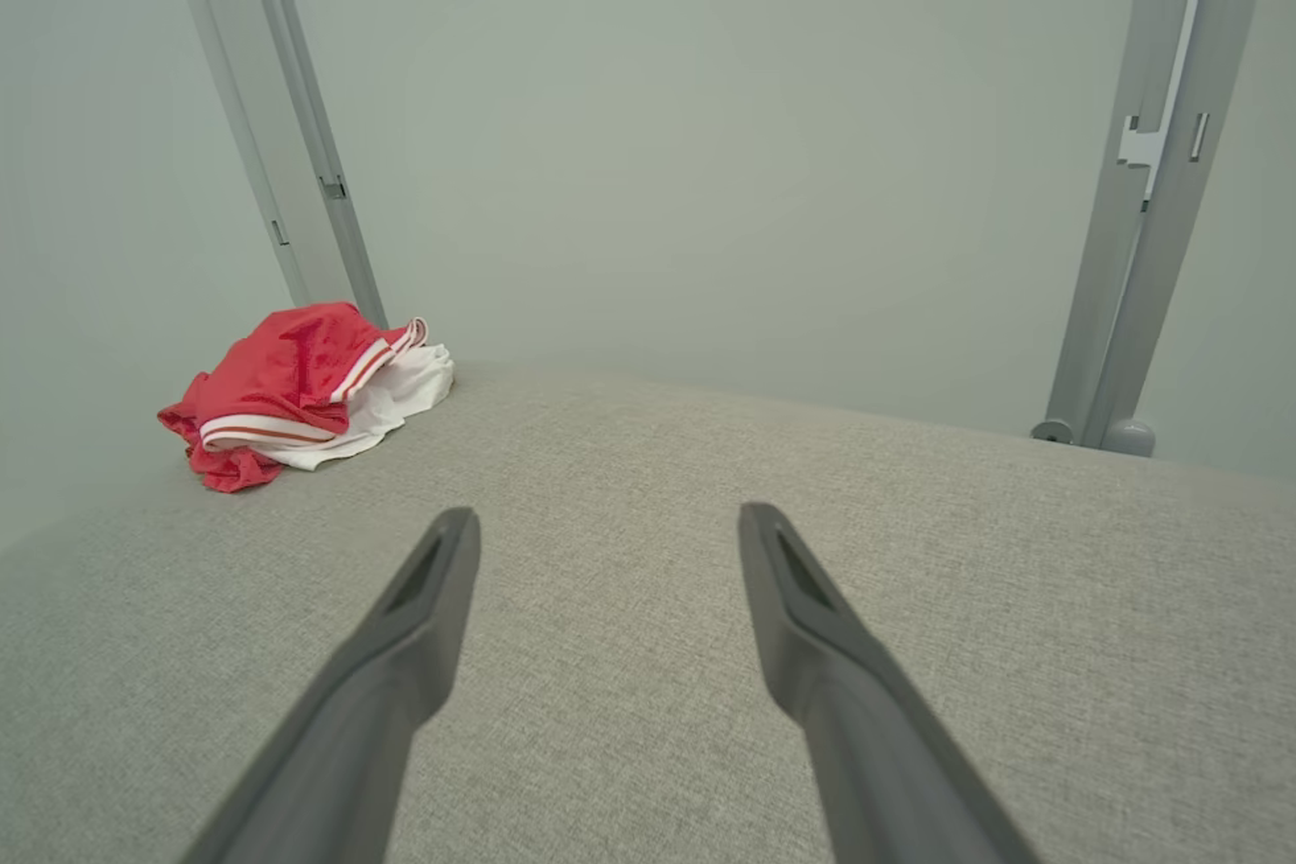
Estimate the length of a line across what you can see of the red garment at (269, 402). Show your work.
Actual size ≈ 16.1 cm
Edge pixels: (192, 466), (368, 323)
Size in pixels = √((368 − 192)² + (466 − 323)²) = 227 px
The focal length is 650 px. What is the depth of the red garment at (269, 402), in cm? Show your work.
Distance from the camera = focal length × actual size ÷ size in pixels = 650 × 16.1 ÷ 227 = 46.1 cm
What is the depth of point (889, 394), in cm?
70.7
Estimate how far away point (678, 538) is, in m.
0.31
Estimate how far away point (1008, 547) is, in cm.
27.9
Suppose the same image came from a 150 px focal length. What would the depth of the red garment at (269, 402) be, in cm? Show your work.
Distance from the camera = focal length × actual size ÷ size in pixels = 150 × 16.1 ÷ 227 = 10.6 cm
